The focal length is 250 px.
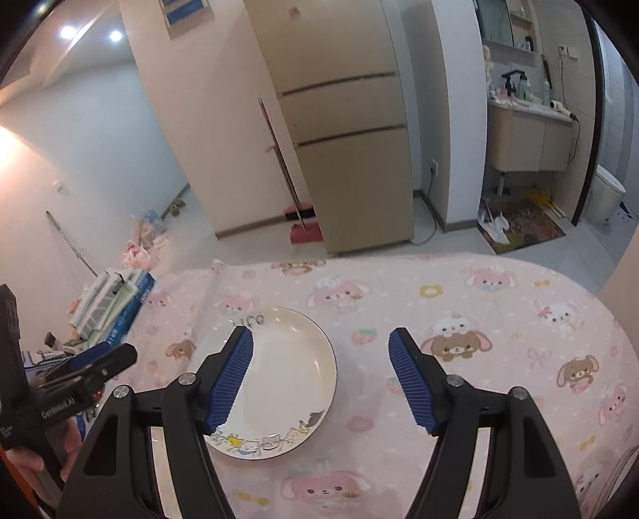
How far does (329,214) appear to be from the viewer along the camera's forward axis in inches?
48.86

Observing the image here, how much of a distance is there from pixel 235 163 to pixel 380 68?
3.558 feet

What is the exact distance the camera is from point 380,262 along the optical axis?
37.9 cm

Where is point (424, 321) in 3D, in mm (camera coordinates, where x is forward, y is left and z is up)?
(291, -137, -70)

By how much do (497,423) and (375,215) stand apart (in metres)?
1.256

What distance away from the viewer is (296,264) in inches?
16.72

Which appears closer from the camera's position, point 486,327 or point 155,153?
point 486,327

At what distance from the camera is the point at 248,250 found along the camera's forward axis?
1.721m

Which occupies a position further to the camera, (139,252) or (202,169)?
(139,252)

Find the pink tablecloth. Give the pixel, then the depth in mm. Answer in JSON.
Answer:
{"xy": [479, 304], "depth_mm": 282}

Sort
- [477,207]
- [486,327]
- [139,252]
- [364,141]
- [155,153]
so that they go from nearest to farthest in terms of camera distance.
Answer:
[486,327] < [364,141] < [477,207] < [139,252] < [155,153]

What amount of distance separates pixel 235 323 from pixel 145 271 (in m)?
0.343

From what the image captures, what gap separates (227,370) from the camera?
84 millimetres

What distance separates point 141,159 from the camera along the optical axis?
2.220 meters

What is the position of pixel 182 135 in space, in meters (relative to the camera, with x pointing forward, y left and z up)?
(1.292, 0.915, 0.880)

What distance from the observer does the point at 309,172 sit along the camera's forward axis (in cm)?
107.3

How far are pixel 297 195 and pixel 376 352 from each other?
1307 mm

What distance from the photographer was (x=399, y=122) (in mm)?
886
